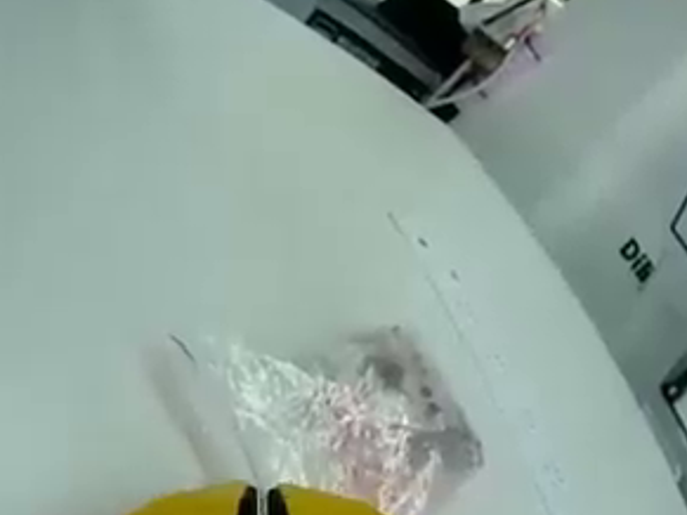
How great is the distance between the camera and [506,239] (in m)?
0.665

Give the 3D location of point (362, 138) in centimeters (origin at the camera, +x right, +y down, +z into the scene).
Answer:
(2.0, -11.3, 46.8)

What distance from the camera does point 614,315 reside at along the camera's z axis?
2339 millimetres

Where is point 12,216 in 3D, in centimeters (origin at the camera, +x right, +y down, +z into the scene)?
(-10.0, -1.3, 12.8)

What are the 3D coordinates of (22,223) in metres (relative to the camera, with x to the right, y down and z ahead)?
(-0.097, -0.011, 0.130)

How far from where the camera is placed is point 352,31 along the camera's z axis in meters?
2.252

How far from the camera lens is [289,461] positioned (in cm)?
14.6

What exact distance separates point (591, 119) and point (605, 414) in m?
2.256

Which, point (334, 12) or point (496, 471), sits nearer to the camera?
point (496, 471)

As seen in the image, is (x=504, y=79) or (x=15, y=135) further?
(x=504, y=79)

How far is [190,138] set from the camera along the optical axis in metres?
0.238

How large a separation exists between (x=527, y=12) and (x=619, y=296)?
154.3cm

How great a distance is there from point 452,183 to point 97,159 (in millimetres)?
519

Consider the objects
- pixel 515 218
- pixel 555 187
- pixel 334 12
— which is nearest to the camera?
pixel 515 218

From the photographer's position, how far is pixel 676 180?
2.179 meters

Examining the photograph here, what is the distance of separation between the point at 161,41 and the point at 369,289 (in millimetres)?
212

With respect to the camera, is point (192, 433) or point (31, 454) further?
point (192, 433)

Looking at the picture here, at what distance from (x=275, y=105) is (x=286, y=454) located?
0.280 m

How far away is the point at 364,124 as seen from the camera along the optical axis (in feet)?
1.719

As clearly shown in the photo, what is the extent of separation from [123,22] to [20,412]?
274mm

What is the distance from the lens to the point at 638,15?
215.1cm

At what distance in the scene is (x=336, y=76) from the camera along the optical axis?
0.596 meters

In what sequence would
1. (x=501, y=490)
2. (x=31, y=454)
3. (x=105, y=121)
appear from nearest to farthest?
(x=31, y=454), (x=105, y=121), (x=501, y=490)
